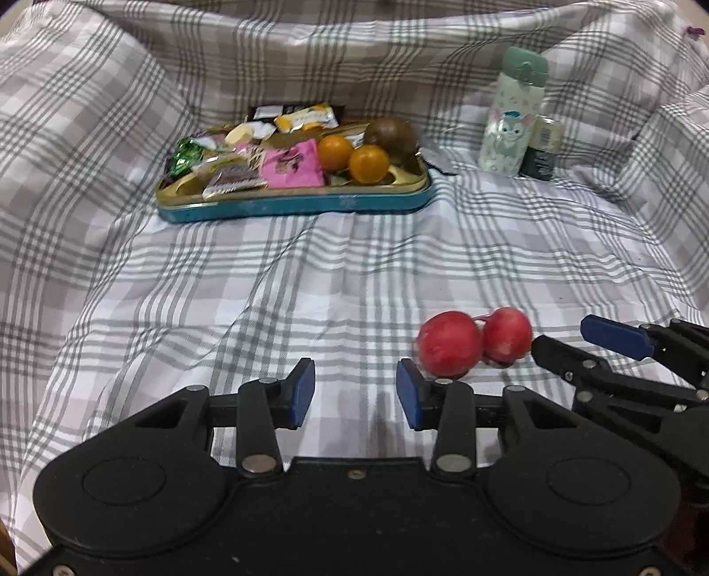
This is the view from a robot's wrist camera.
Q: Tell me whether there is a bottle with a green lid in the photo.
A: Yes, a bottle with a green lid stands at the back right.
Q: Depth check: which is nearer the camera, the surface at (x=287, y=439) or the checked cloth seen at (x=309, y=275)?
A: The surface at (x=287, y=439) is closest.
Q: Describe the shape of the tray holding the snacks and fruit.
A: It is a long, shallow tray with rounded corners.
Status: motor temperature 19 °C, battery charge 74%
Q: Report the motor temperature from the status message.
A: 19 °C
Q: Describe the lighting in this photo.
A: The scene is brightly and fairly evenly lit, with only soft shadows.
